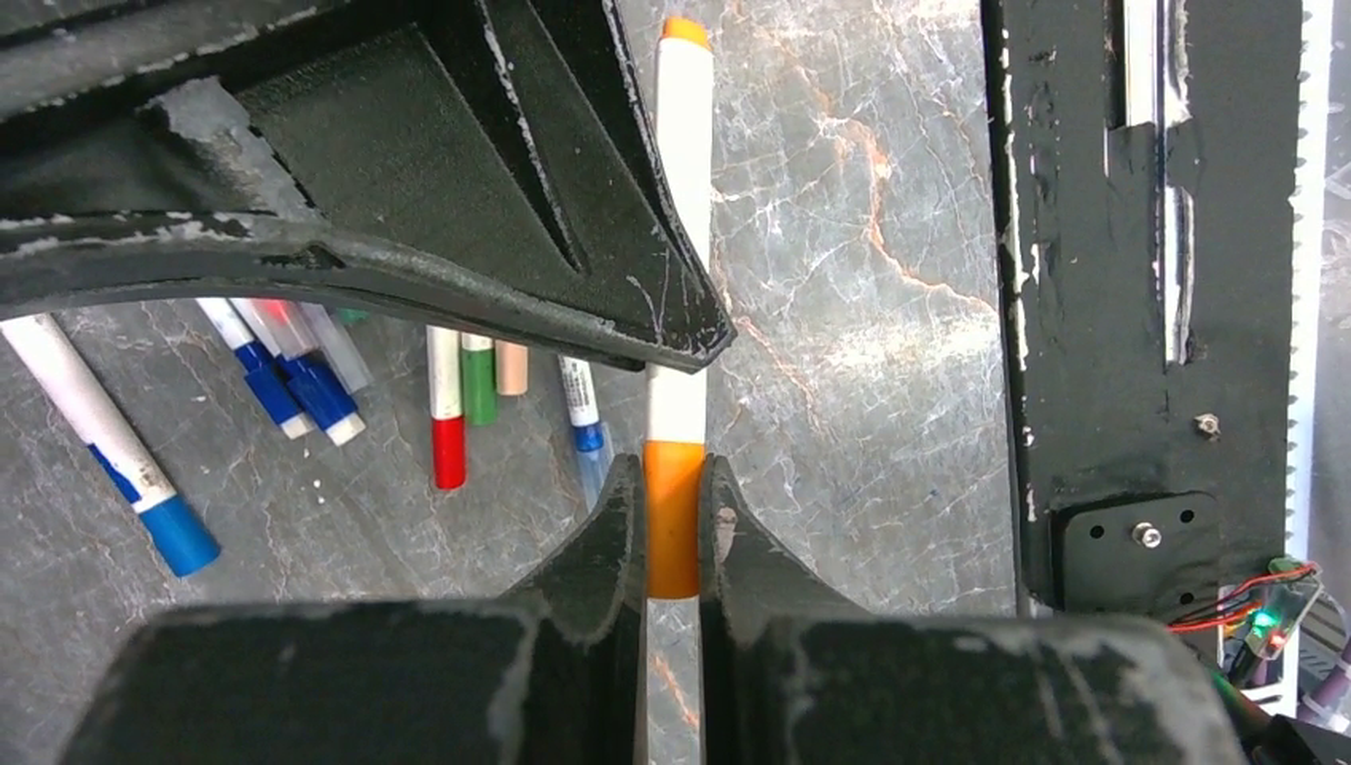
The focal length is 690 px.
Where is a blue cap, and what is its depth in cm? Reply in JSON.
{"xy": [185, 542], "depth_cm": 27.6}
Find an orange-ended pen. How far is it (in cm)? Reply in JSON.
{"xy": [677, 391], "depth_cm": 13.7}
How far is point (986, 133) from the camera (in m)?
0.27
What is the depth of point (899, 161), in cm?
26.7
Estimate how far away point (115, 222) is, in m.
0.07
